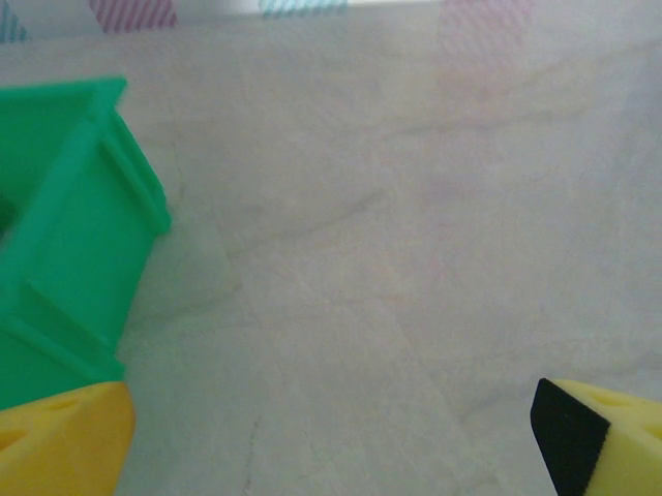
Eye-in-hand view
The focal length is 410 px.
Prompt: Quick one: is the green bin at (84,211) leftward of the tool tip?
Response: Yep.

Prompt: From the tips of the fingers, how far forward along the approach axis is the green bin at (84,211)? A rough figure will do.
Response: Still 0.09 metres.

